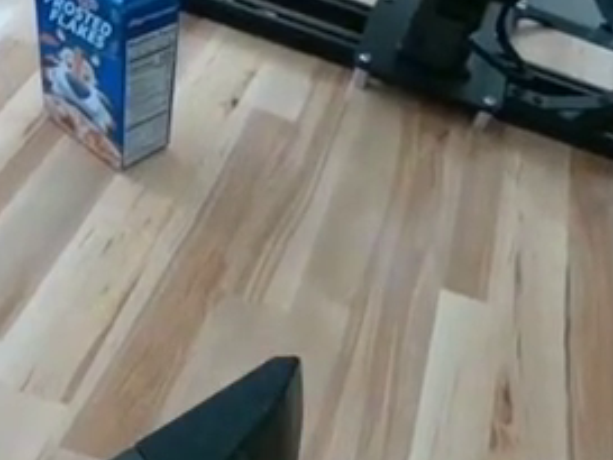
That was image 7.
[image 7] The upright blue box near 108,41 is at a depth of 17 inches.
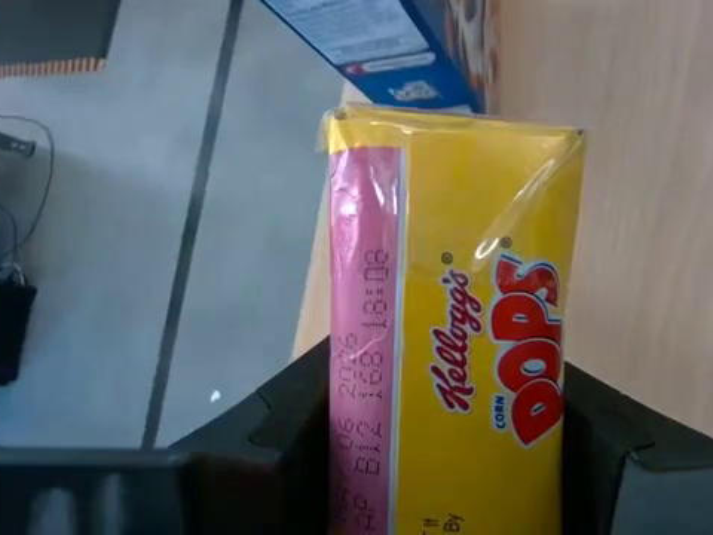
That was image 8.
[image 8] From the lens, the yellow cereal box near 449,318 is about 3 inches away.
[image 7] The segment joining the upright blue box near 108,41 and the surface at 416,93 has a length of 11 inches.
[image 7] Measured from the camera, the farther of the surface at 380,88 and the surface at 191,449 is the surface at 380,88.
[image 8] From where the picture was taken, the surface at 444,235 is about 3 inches away.
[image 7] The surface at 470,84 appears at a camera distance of 23 inches.
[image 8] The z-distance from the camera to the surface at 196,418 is 67 inches.
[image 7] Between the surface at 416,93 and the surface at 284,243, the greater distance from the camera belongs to the surface at 416,93.
